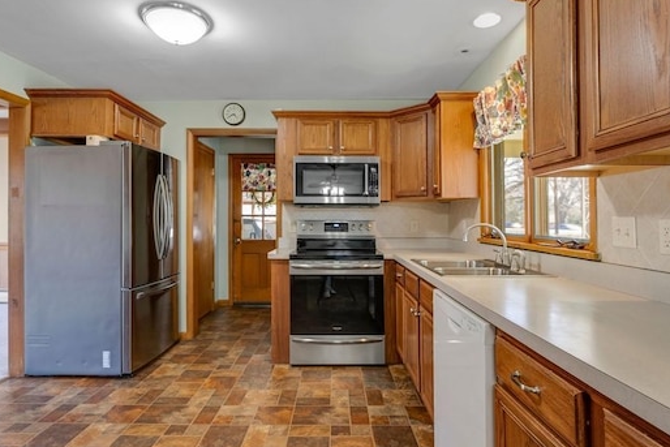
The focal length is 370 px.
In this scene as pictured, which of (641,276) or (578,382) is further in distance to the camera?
(641,276)

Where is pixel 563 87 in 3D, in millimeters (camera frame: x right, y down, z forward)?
(796, -474, 1297)

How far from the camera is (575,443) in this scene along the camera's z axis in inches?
33.2

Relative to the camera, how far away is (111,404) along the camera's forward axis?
242cm

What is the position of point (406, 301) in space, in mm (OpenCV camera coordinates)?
(498, 549, 2638)

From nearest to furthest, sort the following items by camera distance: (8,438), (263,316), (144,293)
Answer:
(8,438) < (144,293) < (263,316)

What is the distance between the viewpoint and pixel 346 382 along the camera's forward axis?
2.77 meters

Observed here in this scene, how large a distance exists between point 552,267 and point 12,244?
3715 millimetres

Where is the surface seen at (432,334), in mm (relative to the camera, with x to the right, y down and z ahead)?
(515, 588, 2000)

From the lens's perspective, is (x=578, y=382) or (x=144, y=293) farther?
(x=144, y=293)

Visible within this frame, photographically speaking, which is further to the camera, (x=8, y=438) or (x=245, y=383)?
(x=245, y=383)

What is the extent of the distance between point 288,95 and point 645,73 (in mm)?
3089

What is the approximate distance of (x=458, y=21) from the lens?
228 centimetres

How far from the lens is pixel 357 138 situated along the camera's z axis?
3.43 metres

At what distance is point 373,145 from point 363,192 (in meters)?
0.47

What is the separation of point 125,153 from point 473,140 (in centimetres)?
270

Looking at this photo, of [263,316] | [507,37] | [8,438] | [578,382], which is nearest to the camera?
[578,382]

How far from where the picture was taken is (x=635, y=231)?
141cm

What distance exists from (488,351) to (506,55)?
211 centimetres

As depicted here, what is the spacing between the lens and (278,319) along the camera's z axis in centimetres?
308

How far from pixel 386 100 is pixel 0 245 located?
18.3 ft

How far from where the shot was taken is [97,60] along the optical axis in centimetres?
279

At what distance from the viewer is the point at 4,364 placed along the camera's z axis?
9.93ft
